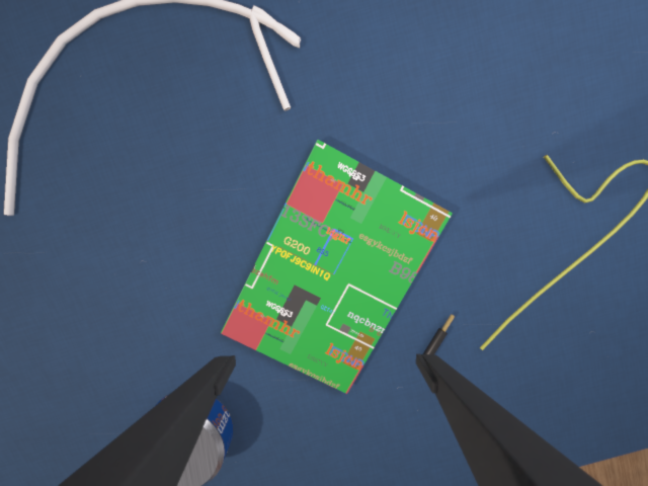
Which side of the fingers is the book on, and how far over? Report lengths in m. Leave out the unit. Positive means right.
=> 0.009
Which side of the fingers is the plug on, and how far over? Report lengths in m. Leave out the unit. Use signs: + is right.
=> 0.109
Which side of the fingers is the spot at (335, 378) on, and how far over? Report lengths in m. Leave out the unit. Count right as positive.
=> 0.010
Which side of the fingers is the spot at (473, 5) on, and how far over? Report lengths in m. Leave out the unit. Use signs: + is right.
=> 0.125
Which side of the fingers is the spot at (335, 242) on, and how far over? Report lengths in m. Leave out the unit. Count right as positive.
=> 0.010
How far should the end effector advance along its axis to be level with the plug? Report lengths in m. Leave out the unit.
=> 0.141
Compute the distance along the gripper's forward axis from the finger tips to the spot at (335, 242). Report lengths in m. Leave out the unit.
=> 0.140
